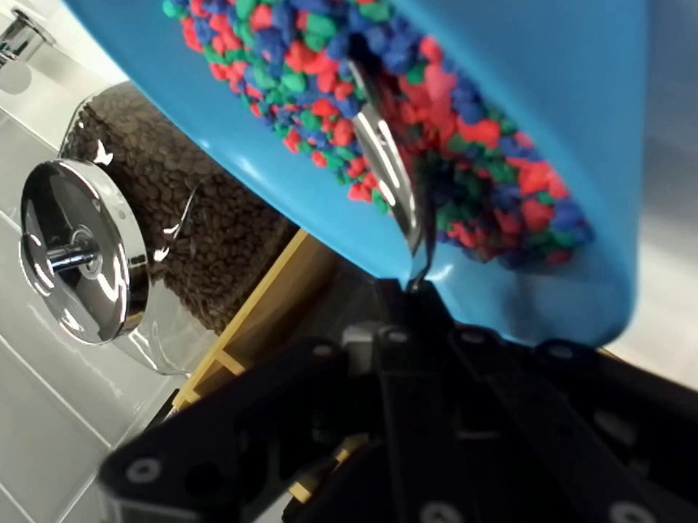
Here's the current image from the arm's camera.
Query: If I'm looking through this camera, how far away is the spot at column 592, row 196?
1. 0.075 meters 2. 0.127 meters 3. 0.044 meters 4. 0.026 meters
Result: 1
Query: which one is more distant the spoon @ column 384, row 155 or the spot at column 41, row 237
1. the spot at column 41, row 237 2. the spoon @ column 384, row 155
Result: 1
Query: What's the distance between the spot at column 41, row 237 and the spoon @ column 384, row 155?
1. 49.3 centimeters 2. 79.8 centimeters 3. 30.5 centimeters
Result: 3
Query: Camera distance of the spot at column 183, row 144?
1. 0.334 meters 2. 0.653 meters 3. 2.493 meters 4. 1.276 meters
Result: 1
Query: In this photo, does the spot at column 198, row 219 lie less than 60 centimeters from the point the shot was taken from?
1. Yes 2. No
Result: 1
